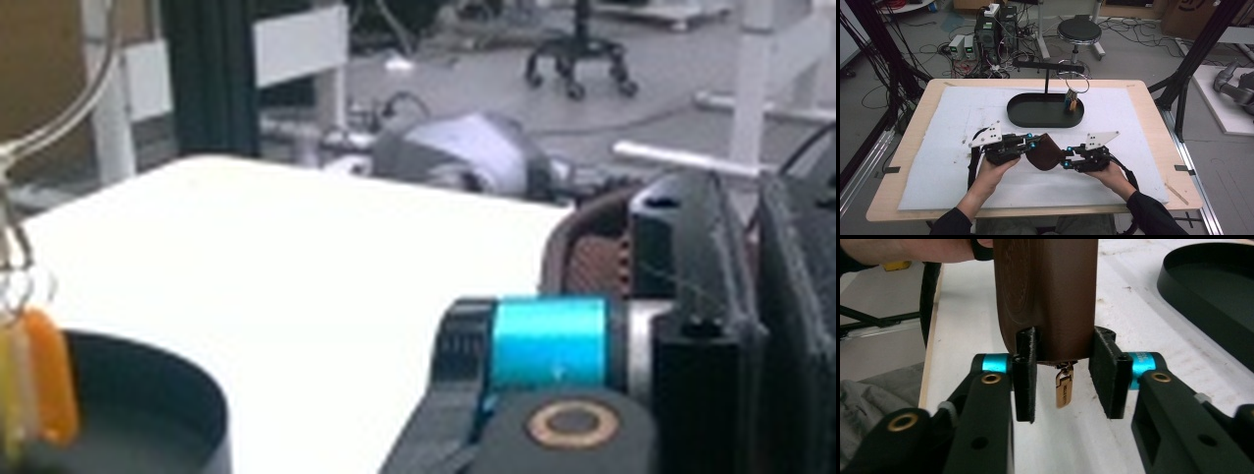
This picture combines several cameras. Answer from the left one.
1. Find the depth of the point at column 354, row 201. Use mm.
624 mm
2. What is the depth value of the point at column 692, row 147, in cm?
279.9 cm
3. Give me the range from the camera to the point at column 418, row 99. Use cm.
310.1 cm
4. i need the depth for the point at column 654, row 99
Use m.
3.282 m
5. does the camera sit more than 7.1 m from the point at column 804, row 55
no
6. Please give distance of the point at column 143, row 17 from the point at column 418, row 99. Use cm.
96.5 cm
